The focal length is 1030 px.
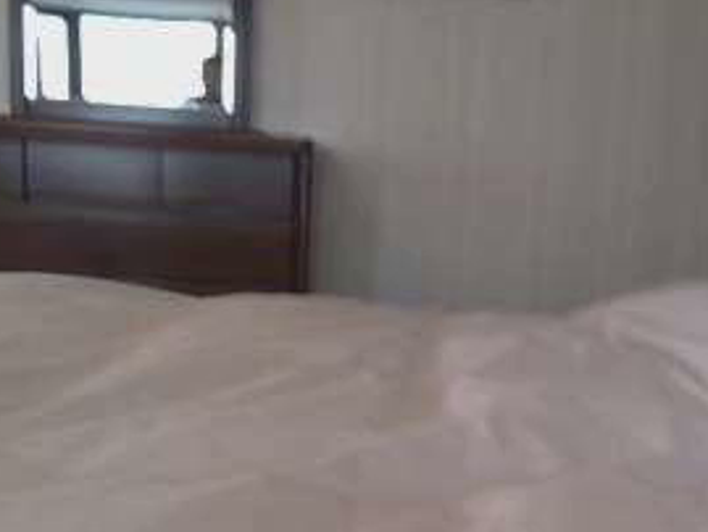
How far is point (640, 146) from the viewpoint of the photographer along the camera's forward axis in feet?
11.06

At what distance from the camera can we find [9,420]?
26.31 inches

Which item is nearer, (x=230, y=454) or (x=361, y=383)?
(x=230, y=454)

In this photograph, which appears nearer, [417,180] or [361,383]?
[361,383]

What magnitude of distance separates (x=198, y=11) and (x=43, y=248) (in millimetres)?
920

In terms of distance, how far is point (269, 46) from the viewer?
3383 mm

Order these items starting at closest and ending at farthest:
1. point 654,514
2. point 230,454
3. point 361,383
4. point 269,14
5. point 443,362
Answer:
point 654,514
point 230,454
point 361,383
point 443,362
point 269,14

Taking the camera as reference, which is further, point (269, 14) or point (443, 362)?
point (269, 14)

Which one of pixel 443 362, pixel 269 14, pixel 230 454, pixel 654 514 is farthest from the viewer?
pixel 269 14

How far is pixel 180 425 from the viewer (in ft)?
2.16

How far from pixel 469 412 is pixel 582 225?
2804 mm

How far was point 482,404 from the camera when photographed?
698 mm

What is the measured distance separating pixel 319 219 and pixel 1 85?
1045mm

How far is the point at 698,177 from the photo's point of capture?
3.37 m

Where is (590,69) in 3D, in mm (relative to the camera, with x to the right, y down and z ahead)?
(773, -634, 3359)

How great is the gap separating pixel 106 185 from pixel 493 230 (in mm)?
1220

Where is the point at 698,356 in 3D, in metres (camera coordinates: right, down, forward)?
(0.325, 0.085, 0.938)

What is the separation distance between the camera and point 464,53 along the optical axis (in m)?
3.37

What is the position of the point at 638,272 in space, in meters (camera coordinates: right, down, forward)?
(0.958, 0.021, 3.404)

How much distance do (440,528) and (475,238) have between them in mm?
2954

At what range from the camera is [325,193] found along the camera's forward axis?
341.3 cm

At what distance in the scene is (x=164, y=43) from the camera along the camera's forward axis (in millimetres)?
3376

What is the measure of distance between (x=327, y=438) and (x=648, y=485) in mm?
198
